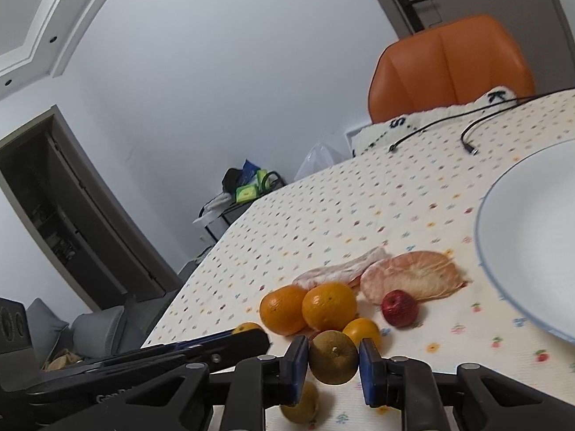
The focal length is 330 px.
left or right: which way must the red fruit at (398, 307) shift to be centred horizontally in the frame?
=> left
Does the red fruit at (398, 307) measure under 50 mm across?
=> yes
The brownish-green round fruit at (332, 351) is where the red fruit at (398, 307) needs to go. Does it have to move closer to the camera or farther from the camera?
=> closer
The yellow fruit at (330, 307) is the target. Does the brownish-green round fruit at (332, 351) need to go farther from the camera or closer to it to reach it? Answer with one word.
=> farther
